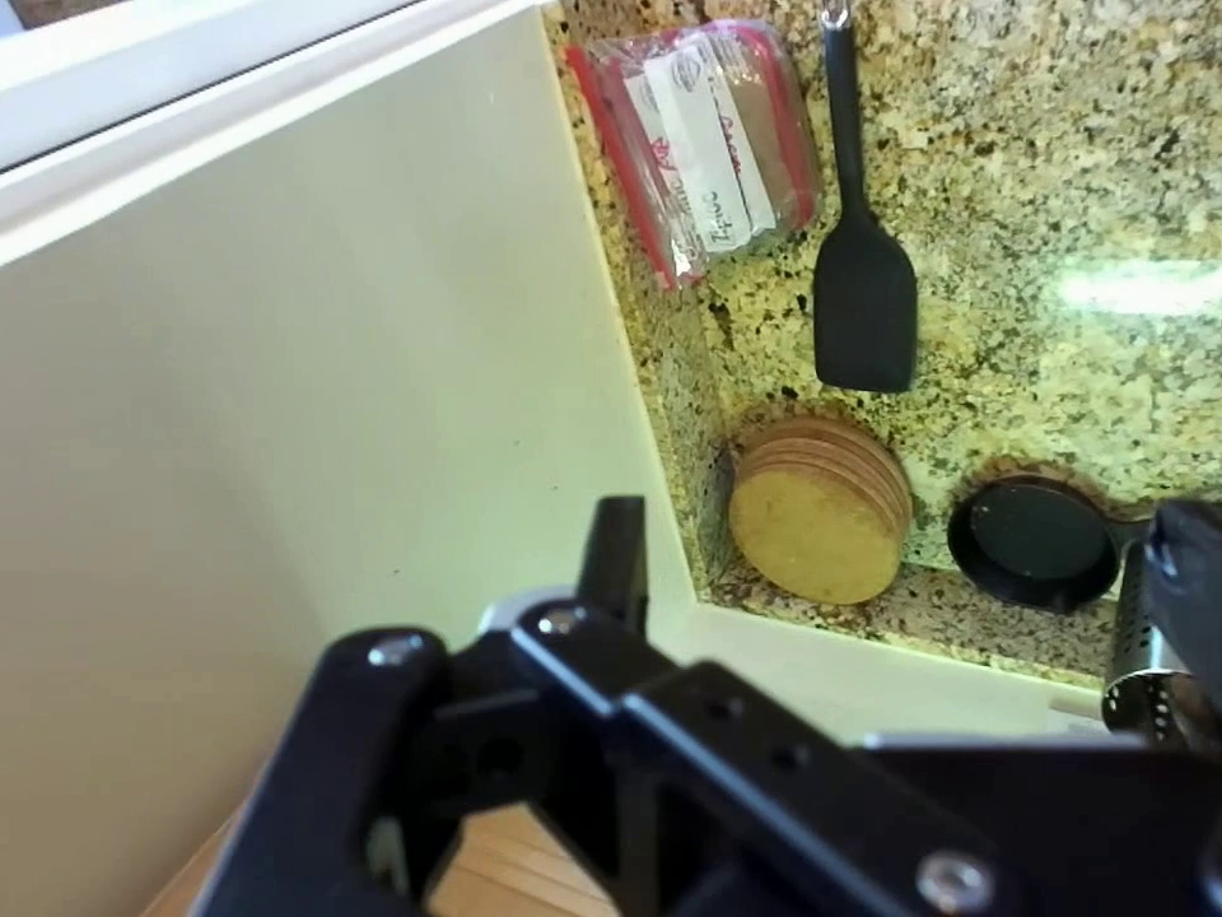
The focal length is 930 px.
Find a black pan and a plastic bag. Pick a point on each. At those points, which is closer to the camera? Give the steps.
Black pan: at (1035, 543), depth ≈ 91.4 cm
Plastic bag: at (716, 154), depth ≈ 72.0 cm
Compare the depths: 72.0 < 91.4
Answer: plastic bag
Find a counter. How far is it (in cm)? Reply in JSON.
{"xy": [1052, 190], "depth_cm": 70.9}
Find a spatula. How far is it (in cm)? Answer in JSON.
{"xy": [866, 307], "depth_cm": 83.2}
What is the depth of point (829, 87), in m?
0.716
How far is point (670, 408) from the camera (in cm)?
92.0
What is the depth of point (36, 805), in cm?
46.2
